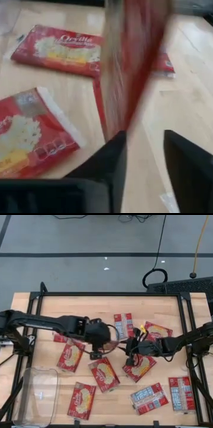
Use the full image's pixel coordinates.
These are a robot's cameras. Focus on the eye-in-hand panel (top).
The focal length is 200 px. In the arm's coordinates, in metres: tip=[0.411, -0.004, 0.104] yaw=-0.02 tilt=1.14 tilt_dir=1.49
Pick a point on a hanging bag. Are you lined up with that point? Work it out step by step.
Hanging bag: pixel (130, 60)
Where the gripper would land, going straight down: (119, 203)
Gap right in the image ≈ -0.011 m (as if seen from straight overhead; perspective puts the point's pixel right of the landing spot)
Gap up in the image ≈ 0.043 m
Image right, in the arm's axes = (cos(yaw), sin(yaw)) = (cos(-0.02), sin(-0.02)) = (1.000, -0.020)
Image up, in the arm's axes = (-sin(yaw), cos(yaw)) = (0.020, 1.000)
Move = gap right × image right + gap up × image up = -0.011 × (1.000, -0.020) + 0.043 × (0.020, 1.000) = (-0.010, 0.043) m
Goal = tip + move = (0.411, -0.004) + (-0.010, 0.043) = (0.401, 0.039) m
Distance to move = √((-0.010)² + 0.043²) = 0.044 m
Lined up (within 0.02 m)? 0.044 ≥ 0.02, so no
